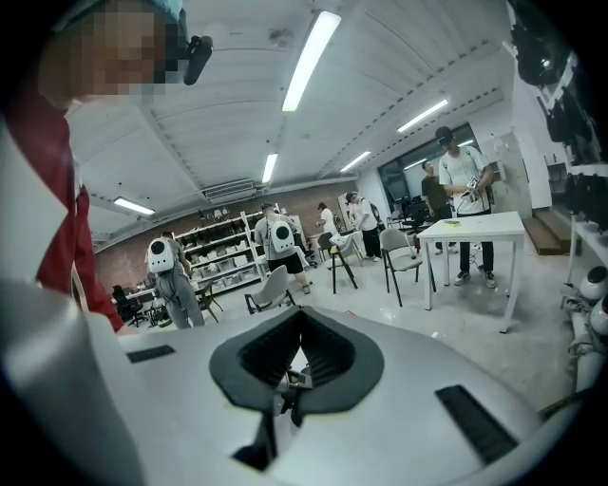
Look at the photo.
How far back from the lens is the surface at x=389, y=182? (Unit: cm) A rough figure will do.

449cm

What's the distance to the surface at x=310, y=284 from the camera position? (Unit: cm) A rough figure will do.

270cm

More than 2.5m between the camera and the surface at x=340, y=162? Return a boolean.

True

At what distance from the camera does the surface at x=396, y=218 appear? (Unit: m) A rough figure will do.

4.30m

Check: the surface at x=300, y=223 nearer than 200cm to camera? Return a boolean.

False

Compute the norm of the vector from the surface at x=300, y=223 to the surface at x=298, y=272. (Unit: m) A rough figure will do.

2.55m

